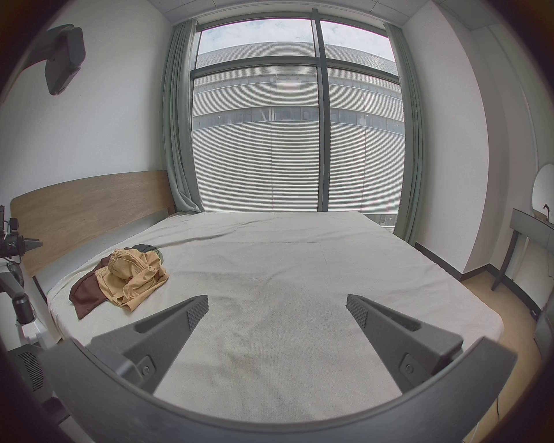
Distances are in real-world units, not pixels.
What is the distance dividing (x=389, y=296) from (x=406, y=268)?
0.24m

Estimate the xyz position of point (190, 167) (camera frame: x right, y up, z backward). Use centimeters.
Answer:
(-86.2, 53.5, -131.6)

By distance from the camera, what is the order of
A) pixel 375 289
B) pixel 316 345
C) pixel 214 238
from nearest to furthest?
pixel 316 345
pixel 375 289
pixel 214 238

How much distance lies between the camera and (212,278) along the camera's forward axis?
518 mm

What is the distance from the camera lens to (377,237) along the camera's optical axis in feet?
2.69

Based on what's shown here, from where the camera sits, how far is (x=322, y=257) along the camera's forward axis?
64.1 centimetres

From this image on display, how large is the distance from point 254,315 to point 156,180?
1528 millimetres

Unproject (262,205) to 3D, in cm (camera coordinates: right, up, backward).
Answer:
(-14.9, 16.9, -154.3)

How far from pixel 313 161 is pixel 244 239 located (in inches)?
42.78

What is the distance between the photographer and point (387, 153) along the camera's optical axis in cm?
127.0

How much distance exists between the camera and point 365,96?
112.9 centimetres

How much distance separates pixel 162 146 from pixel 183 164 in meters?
0.35

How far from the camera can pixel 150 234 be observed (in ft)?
2.92

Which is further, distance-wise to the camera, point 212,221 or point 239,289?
point 212,221

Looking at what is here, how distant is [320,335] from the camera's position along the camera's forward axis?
0.30m

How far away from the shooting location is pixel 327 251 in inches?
27.23

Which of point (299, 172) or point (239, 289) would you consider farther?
point (299, 172)

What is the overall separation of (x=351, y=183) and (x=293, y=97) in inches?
41.96

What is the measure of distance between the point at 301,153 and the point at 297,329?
1.47 metres

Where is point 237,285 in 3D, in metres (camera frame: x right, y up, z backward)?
(-0.138, -0.223, -0.483)

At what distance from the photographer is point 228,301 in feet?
1.37

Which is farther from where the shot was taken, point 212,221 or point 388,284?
point 212,221

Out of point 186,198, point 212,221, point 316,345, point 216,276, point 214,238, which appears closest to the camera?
point 316,345
